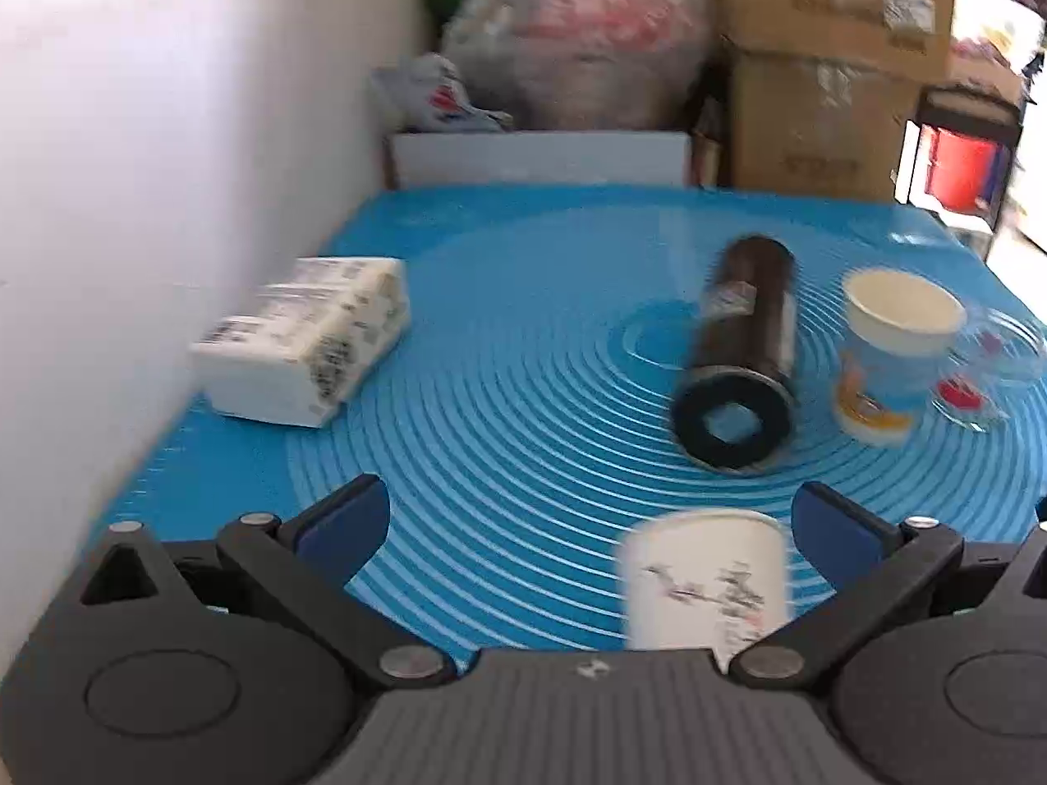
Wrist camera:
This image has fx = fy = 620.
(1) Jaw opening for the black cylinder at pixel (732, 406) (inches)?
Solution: 2.2 inches
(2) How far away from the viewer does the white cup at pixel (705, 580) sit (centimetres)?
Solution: 18.4 centimetres, roughly.
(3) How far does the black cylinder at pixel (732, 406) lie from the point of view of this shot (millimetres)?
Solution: About 292 millimetres.
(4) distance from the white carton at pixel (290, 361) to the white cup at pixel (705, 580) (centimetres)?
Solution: ~24.0 centimetres
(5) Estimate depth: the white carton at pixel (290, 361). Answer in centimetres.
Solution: Estimated at 30.1 centimetres.
